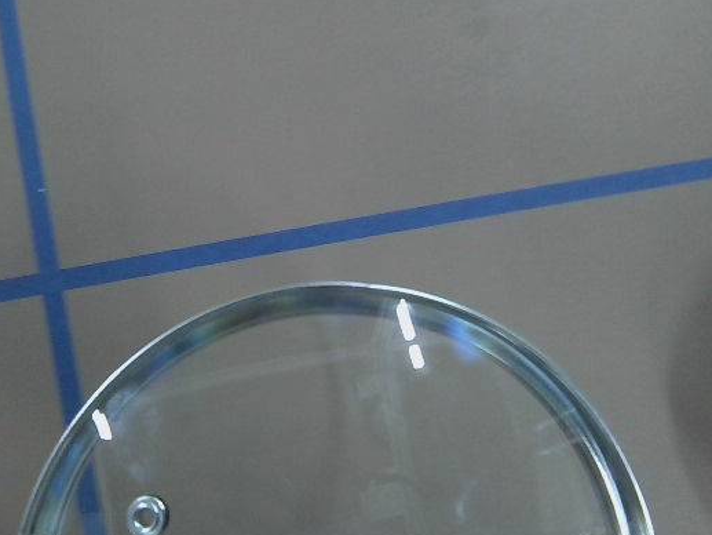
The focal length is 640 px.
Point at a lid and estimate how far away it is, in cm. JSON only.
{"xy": [314, 426], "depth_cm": 27.5}
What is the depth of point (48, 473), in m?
0.191
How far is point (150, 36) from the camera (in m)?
0.304
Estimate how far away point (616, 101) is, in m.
0.309
